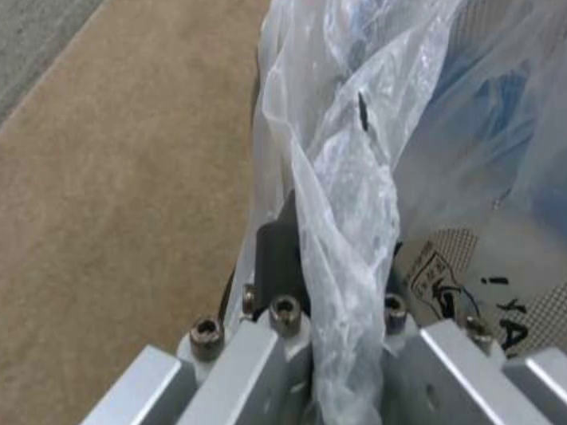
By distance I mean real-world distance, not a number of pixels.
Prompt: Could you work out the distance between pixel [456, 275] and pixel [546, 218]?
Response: roughly 5.9cm

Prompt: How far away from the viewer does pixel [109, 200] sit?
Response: About 43.8cm from the camera.

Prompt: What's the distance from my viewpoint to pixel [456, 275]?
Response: 25.2cm.

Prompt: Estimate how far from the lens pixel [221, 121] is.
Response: Estimated at 50.6cm.

